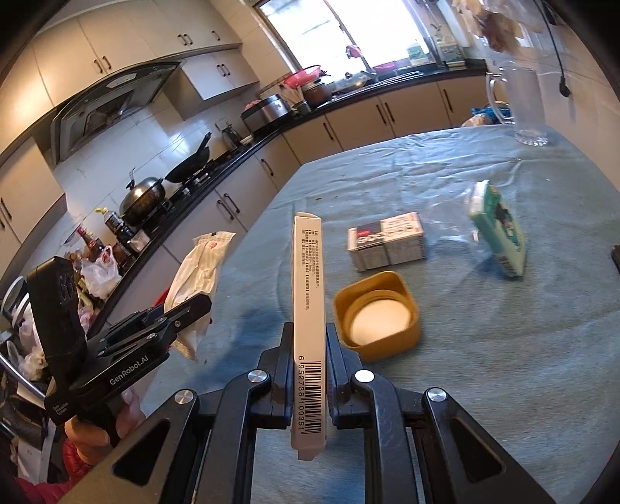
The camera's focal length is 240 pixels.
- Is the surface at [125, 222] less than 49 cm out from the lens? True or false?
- false
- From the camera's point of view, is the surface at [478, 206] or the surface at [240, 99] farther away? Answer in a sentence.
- Comparing how far the surface at [240, 99] and the surface at [478, 206] are from the camera, the farther is the surface at [240, 99].
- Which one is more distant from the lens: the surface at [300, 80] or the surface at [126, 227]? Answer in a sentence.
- Out of the surface at [300, 80] and the surface at [126, 227], the one further from the camera is the surface at [300, 80].
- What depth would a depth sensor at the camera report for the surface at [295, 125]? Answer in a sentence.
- The camera sees the surface at [295, 125] at a depth of 139.7 cm.
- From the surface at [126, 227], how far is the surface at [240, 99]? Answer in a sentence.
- The estimated distance from the surface at [240, 99] to the surface at [126, 227] is 176.4 cm.
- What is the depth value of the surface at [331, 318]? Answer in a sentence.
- Relative to the camera, the surface at [331, 318] sits at a depth of 22.9 cm.
